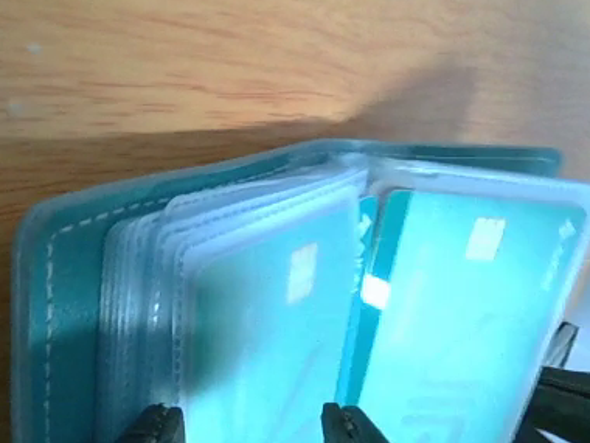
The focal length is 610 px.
Q: Less than 19cm from the camera: is that where pixel (x=360, y=156) is? Write 1 for yes and 0 for no.
A: 1
Q: How far apart, point to point, are pixel (x=360, y=156) and the teal wallet located at (x=61, y=324)?
A: 7.2cm
Q: From where this photo was taken, how far away is the teal wallet located at (x=61, y=324)?
A: 8.2cm
Q: Find which of pixel (x=45, y=142) and pixel (x=345, y=182) lies farther from the camera.
A: pixel (x=345, y=182)
Q: Camera distance of pixel (x=114, y=279)?
A: 8.5cm
